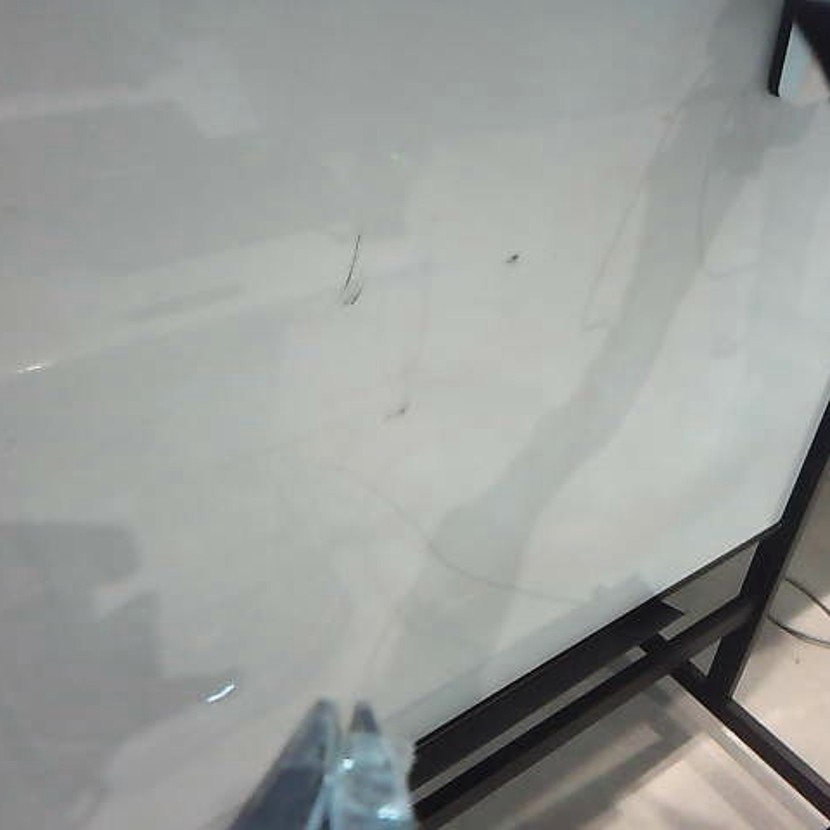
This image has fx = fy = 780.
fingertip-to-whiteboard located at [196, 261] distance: 32 cm
